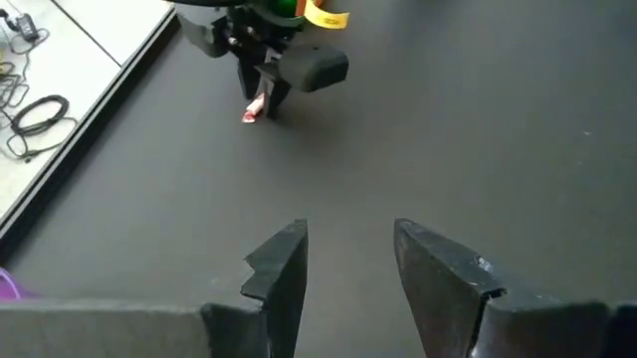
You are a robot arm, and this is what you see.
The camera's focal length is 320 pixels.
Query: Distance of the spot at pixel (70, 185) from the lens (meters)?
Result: 0.372 meters
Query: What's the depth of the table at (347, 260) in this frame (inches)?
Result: 11.1 inches
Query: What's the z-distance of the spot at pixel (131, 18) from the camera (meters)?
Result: 2.165 meters
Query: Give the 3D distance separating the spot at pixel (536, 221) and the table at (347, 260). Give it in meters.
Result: 0.166 meters
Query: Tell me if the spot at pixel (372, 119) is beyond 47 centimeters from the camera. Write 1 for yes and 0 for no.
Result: 0
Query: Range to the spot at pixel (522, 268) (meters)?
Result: 0.259 meters
